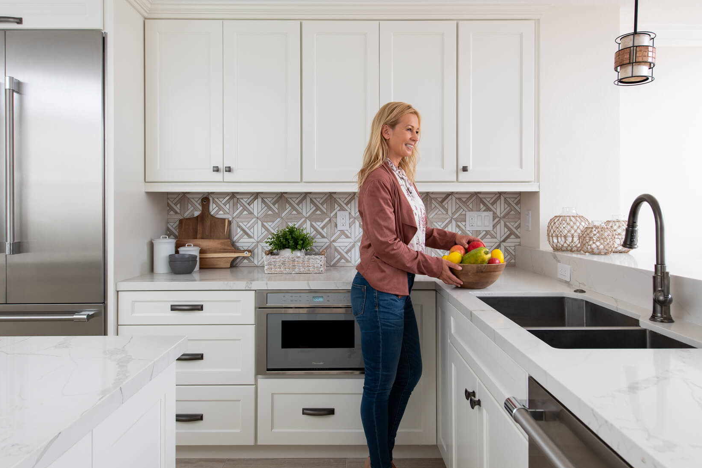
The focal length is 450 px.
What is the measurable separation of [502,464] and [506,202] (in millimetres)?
1833

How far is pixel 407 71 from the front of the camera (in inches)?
95.2

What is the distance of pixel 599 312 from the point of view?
1.68 m

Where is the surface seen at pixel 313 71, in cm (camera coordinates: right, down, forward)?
(-21, -90, 242)

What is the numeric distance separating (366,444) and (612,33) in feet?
8.42

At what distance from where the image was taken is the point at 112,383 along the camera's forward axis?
815 millimetres

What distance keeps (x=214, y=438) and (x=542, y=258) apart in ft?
6.25

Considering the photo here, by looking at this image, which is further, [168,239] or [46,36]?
[168,239]

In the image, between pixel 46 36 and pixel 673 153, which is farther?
pixel 673 153

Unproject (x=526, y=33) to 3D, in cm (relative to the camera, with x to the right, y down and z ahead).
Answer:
(97, -111, 240)

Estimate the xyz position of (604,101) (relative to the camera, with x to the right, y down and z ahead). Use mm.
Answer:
(1419, -739, 2449)

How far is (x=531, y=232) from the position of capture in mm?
2607

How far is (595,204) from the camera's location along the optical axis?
2.49m

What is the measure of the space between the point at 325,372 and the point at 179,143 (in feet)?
4.79

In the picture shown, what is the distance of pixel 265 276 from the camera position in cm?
241

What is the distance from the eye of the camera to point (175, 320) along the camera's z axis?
7.22 ft

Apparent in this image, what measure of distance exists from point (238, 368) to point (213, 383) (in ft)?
0.47

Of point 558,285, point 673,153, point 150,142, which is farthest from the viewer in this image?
point 673,153

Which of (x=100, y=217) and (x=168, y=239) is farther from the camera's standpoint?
(x=168, y=239)

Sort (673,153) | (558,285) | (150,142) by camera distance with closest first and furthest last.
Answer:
1. (558,285)
2. (150,142)
3. (673,153)

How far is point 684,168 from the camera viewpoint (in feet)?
9.66

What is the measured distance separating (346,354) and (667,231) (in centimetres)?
240

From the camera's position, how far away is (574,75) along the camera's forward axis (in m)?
2.44
